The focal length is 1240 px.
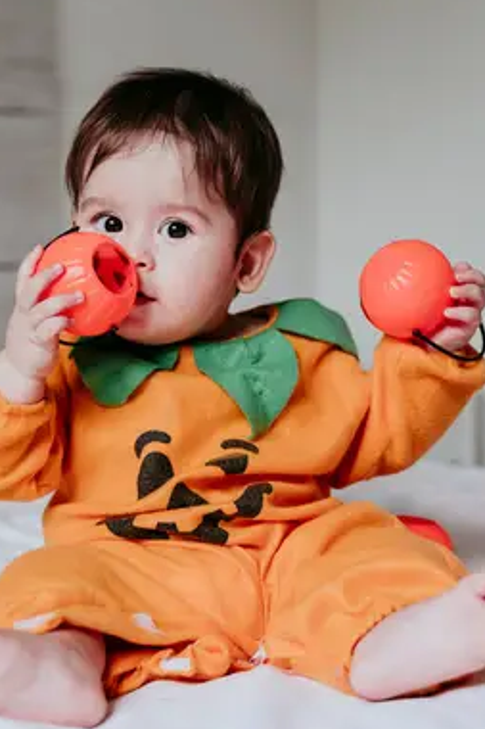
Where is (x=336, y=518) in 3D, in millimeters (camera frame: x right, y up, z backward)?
(82, -135, -1086)

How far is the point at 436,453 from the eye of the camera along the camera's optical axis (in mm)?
2435

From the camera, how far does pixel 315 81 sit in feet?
9.30

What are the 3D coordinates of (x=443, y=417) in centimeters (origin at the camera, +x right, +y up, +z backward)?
(18, -5, -115)

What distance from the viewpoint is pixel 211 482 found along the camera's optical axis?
3.52 ft

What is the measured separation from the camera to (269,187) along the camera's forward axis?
3.80ft

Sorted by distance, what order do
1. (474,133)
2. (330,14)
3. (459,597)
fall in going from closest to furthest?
1. (459,597)
2. (474,133)
3. (330,14)

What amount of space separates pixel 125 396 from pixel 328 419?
0.19m

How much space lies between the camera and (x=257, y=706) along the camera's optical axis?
2.86 feet

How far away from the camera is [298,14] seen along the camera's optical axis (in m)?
2.81

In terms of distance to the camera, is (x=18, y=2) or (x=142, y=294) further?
(x=18, y=2)

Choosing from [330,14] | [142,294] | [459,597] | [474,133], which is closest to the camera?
[459,597]

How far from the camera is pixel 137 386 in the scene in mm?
1076

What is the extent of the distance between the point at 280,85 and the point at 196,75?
167cm

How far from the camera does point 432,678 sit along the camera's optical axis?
2.93 ft

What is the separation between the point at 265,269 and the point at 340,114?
1.66 metres

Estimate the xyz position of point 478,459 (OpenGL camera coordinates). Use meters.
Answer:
(0.45, -0.18, -2.36)

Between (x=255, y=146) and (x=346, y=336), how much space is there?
199mm

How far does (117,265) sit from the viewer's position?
1.01 m

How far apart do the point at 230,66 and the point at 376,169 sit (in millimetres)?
397

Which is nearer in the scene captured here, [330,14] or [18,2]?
[18,2]

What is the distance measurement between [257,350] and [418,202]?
1.47 metres

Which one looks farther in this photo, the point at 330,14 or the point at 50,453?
the point at 330,14
